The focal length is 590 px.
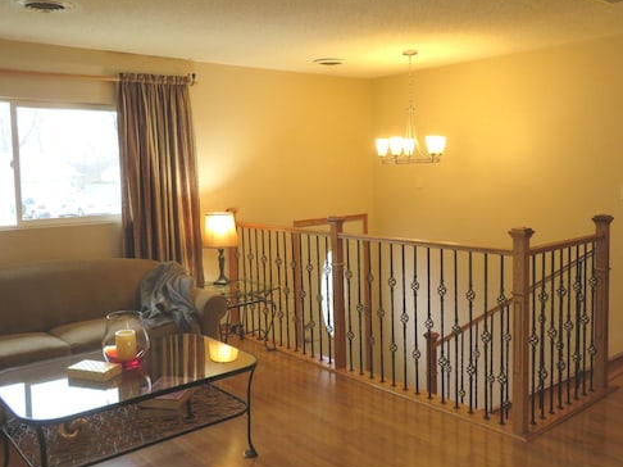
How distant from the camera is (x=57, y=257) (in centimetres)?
440

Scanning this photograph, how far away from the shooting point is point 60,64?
14.1 feet

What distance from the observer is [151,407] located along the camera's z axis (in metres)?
3.07

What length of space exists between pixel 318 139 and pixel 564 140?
2.30 meters

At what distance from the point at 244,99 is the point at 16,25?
2.10m

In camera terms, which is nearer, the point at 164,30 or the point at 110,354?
the point at 110,354

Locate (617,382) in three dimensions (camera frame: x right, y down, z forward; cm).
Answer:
(200, 97, 392)

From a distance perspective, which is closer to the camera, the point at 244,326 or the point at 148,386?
the point at 148,386

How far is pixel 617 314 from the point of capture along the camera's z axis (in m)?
4.61

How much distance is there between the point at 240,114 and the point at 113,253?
1.67 meters

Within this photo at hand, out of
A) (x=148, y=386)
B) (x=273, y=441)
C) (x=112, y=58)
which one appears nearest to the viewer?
(x=148, y=386)

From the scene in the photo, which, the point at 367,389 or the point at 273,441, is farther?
the point at 367,389

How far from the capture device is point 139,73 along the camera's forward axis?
4.63 meters

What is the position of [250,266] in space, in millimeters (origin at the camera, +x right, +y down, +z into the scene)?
(-552, 295, 5372)

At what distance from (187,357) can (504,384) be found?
1768mm

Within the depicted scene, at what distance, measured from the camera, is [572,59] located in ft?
15.3

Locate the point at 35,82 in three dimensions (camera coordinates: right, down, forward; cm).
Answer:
(-198, -108, 420)

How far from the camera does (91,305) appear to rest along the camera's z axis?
4.19m

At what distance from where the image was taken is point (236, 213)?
530cm

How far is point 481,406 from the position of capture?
5.23 m

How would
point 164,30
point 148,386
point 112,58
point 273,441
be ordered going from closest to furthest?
1. point 148,386
2. point 273,441
3. point 164,30
4. point 112,58

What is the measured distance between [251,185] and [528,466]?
3408 mm

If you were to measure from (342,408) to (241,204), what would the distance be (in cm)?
237
